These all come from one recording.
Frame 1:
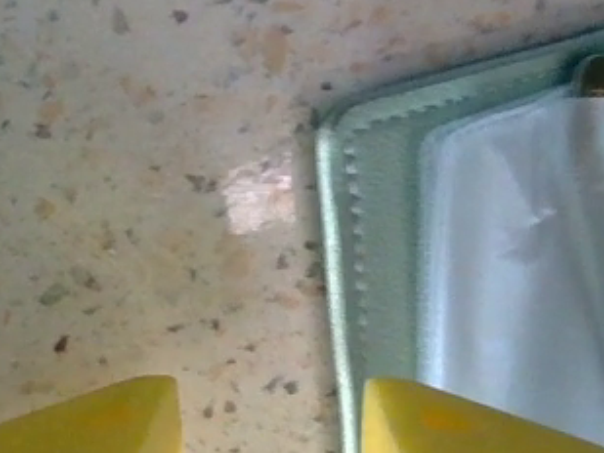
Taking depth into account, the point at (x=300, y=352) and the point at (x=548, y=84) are 6 cm apart.
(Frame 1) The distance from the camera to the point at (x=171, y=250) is 10 cm.
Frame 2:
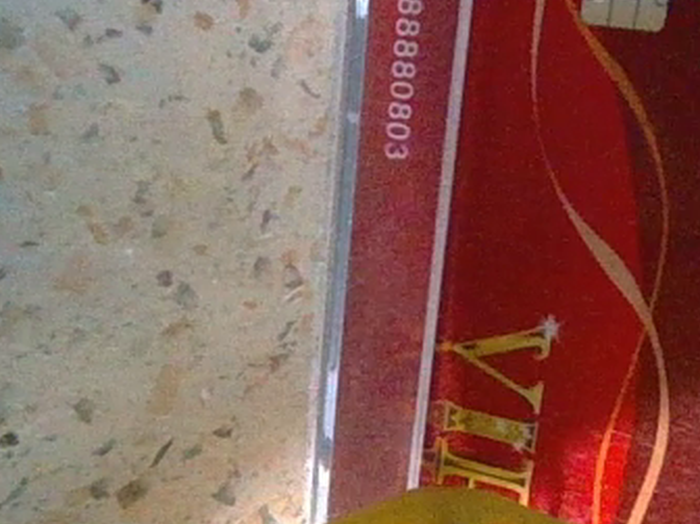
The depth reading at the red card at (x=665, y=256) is 8 cm.
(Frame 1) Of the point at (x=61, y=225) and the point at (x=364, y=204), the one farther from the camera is the point at (x=364, y=204).
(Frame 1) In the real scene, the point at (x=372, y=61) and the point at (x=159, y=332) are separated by 5 cm, point to point.
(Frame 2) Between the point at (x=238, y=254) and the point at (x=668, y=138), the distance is 5 cm.
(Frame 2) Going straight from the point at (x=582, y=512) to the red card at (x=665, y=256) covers 3 cm.
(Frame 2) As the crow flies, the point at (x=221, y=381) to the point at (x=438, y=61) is 4 cm.
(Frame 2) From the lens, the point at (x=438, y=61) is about 9 cm away.
